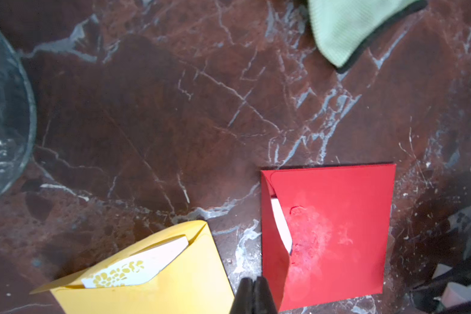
If you spun the picture half a turn, which of the red paper envelope @ (336,201) or the white card @ (133,270) would sit lower in the frame?
The red paper envelope
If something were placed exactly halfway between the white card @ (133,270) and the red paper envelope @ (336,201), would it appear to the right of the white card @ (133,270)?
Yes
Which half of the photo would a careless crop have to discard to lose the white card @ (133,270), right or left?
Left
